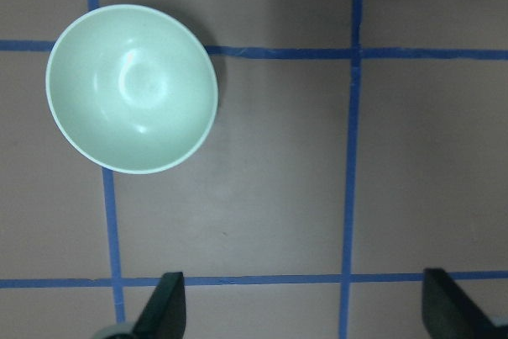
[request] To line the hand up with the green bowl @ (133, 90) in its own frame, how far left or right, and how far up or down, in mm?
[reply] Left: 142mm and up: 79mm.
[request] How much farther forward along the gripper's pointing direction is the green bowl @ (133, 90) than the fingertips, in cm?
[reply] 20.9cm.
